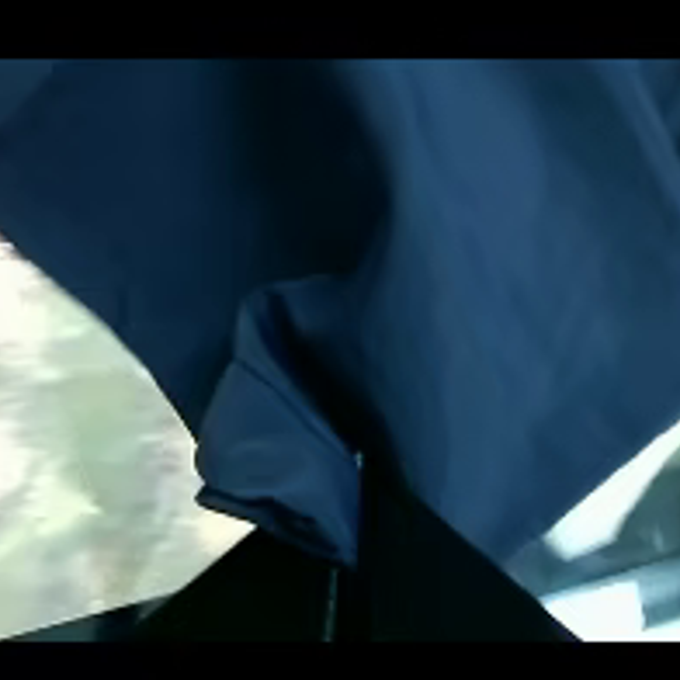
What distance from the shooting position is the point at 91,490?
0.256 meters

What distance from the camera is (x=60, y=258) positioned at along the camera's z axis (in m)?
0.239

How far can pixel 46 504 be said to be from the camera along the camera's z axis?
0.253 m

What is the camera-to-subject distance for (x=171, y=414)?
256 millimetres

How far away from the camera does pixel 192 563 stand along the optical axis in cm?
26.6

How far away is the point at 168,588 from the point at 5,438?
7.0 cm

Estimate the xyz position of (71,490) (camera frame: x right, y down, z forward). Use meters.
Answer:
(-0.083, 0.046, 0.254)

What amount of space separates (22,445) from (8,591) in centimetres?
4.6

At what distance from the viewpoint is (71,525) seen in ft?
0.837

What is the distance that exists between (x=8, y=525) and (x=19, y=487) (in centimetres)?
1.2

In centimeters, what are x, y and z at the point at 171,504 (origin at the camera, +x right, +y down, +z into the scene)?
(-5.3, 5.2, 26.2)

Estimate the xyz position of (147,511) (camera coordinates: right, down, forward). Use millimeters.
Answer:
(-61, 54, 260)

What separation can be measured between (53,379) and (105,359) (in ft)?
0.054

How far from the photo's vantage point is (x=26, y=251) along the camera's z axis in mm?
238

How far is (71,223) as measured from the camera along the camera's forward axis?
0.777 ft

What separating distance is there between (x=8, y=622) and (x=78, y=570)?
0.085ft

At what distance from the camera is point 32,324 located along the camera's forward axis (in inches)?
9.68
